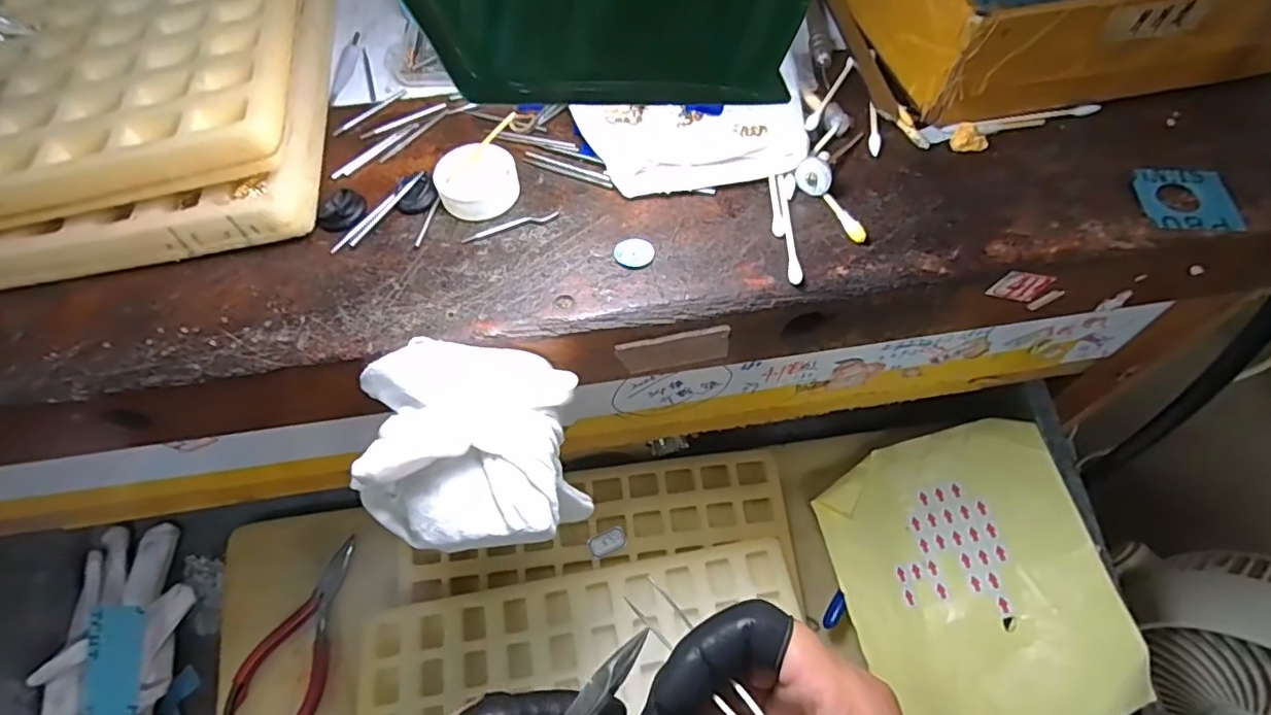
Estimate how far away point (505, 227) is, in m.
0.240
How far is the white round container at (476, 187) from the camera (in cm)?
24.8
